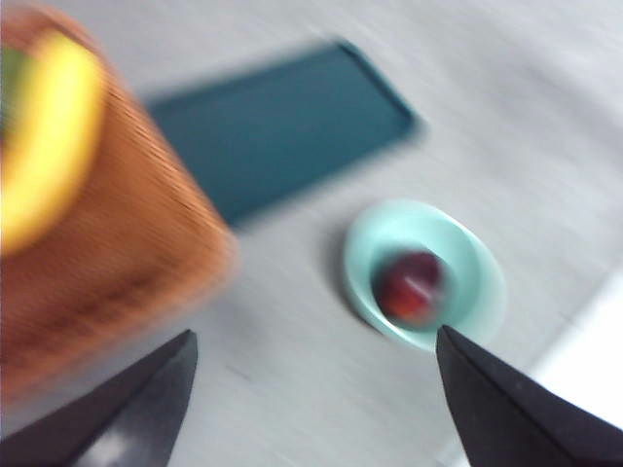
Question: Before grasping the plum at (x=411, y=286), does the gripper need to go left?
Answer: No.

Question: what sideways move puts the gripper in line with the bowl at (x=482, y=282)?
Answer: Right: 0.135 m.

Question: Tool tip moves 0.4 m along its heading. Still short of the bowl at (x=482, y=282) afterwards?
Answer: No.

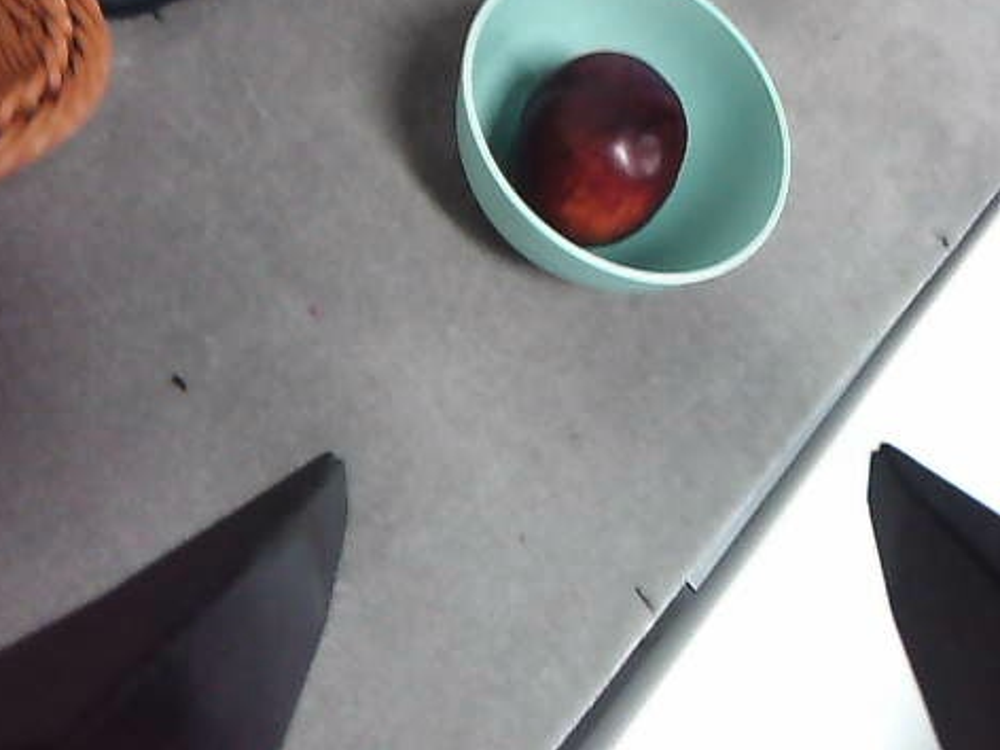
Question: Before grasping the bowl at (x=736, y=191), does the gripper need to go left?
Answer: No.

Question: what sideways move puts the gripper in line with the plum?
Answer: Left: 0.003 m.

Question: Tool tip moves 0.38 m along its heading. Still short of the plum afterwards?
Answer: No.

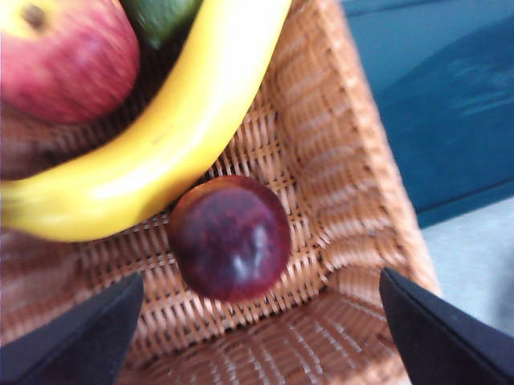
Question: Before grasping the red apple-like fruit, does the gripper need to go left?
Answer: Yes.

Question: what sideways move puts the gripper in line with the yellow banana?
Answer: Left: 0.051 m.

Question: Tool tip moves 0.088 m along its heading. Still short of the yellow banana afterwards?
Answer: No.

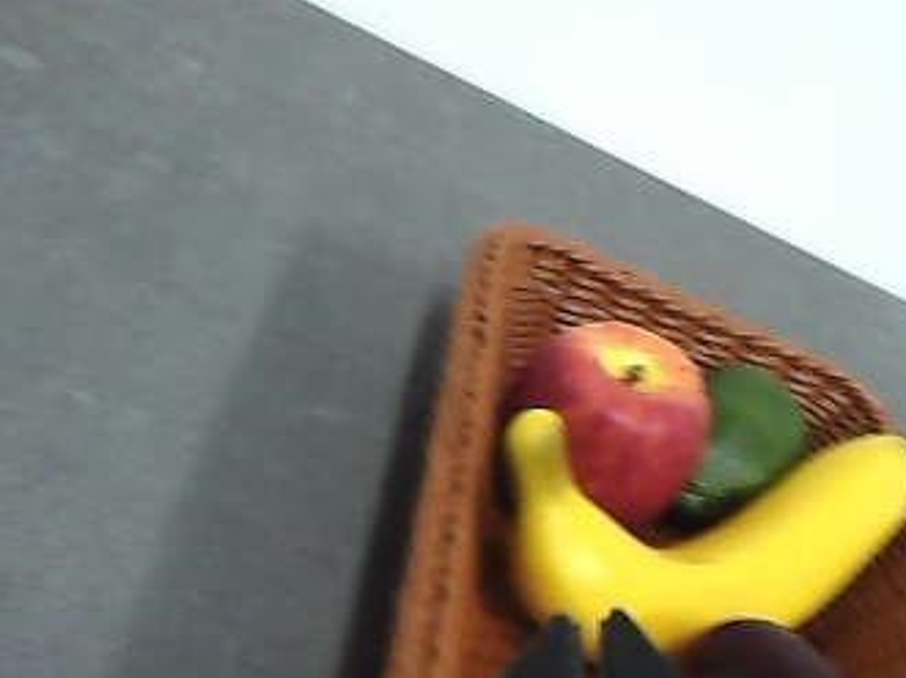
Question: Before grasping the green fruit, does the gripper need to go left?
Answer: No.

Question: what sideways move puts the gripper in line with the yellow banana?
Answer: Right: 0.038 m.

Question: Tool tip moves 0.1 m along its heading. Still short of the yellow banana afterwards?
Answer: Yes.

